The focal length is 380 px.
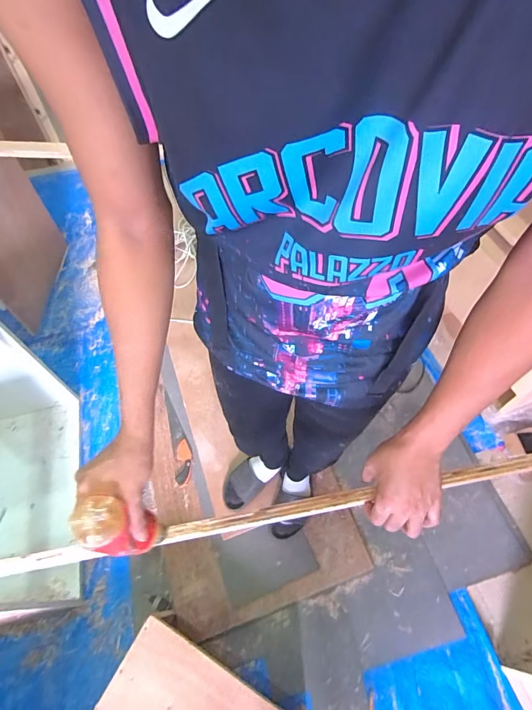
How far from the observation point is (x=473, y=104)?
0.628ft

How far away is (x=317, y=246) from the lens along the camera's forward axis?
0.995 ft

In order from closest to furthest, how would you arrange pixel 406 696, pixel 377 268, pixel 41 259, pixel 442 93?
pixel 442 93 → pixel 377 268 → pixel 406 696 → pixel 41 259

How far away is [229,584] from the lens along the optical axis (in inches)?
44.51

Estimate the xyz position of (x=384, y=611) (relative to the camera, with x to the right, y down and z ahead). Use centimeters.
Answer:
(33.9, 73.6, 108.0)

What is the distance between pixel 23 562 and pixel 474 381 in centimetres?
68.2

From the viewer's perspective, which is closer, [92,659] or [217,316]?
[217,316]

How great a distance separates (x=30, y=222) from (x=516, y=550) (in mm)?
2134

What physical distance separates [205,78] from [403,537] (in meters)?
1.290

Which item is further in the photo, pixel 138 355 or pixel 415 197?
pixel 138 355

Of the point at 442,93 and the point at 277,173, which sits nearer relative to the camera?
the point at 442,93

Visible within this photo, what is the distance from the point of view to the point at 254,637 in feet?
3.461

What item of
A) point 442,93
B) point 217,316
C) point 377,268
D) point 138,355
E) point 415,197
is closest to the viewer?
point 442,93

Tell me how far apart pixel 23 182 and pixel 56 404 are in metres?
0.925

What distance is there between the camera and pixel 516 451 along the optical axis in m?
1.227

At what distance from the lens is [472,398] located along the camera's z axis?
0.406m

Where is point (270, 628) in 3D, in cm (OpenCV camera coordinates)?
(1.4, 77.4, 106.6)

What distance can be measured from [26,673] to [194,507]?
0.601 metres

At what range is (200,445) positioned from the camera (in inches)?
52.24

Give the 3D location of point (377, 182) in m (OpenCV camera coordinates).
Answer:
(0.070, -0.108, 0.236)

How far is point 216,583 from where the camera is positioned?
1.133 metres

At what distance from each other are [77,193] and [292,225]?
218.2 cm

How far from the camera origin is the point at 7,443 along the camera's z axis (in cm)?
136.2
